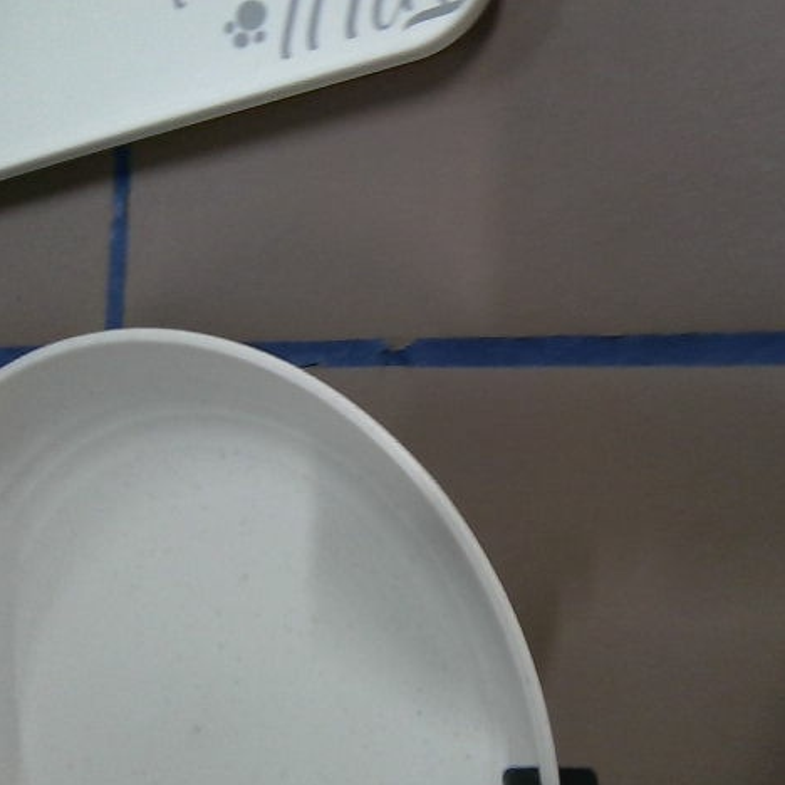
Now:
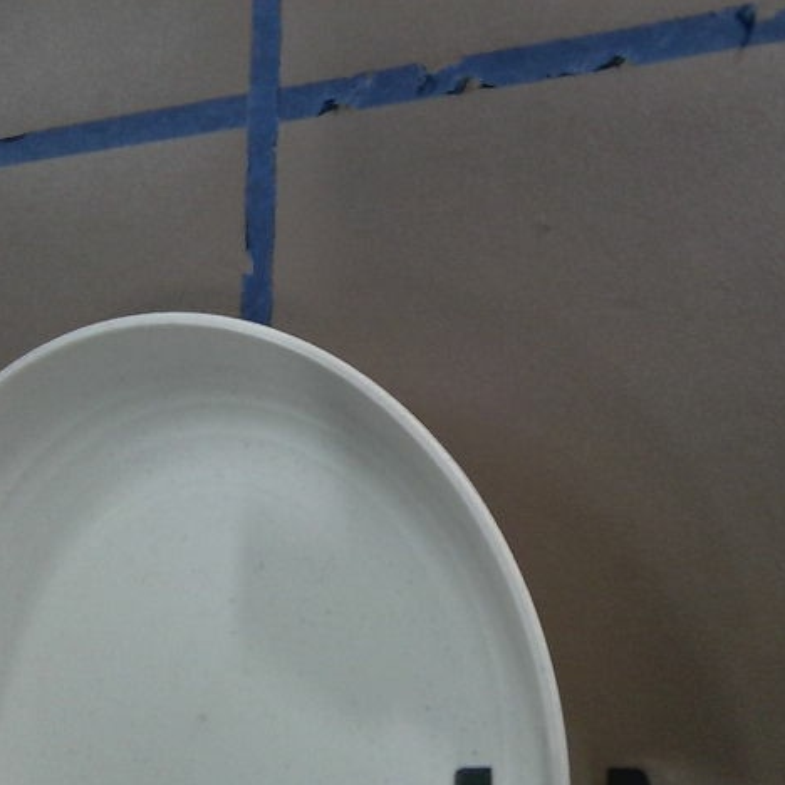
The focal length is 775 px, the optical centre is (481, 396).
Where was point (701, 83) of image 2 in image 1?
[341, 387]
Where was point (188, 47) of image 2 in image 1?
[57, 304]
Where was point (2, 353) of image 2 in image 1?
out of view
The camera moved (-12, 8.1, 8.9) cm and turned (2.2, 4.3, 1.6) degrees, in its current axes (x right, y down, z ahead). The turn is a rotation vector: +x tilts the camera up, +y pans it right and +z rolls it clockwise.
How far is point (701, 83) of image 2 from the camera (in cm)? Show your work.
In image 1: (341, 387)
Lens distortion: small
Without the rotation = (341, 387) rotated by (-2.2, -4.3, -1.6) degrees = (280, 422)
Shift in x = 280 - 701 = -421 px
Pixels from centre = 280 - 481 = -201 px
Depth = (focal length × move right - pixels from centre × move ahead) / shift = (775 × (-12) - (-201) × 8.9) / (-421) = (-9300 - (-1788.9)) / (-421) = -7511.1 / (-421) = 17.8 cm
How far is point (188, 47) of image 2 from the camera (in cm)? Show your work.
In image 1: (57, 304)
Lens distortion: small
Without the rotation = (57, 304) rotated by (-2.2, -4.3, -1.6) degrees = (-22, 344)
Shift in y = 344 - 47 = 297 px
Pixels from centre = 344 - 396 = -52 px
Depth = (focal length × move down - pixels from centre × move ahead) / shift = (775 × 8.1 - (-52) × 8.9) / 297 = (6277.5 - (-462.8)) / 297 = 6740.3 / 297 = 22.7 cm
